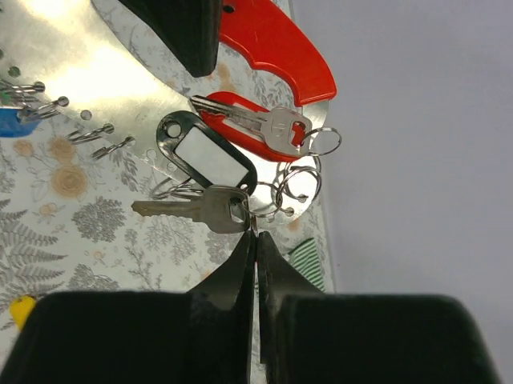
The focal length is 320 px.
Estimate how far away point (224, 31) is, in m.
0.125
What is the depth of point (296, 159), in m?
0.131
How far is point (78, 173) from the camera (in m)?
0.385
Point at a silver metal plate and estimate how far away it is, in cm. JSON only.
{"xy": [61, 44], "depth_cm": 11.8}
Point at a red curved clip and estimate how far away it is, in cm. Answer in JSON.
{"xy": [257, 28], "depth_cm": 12.5}
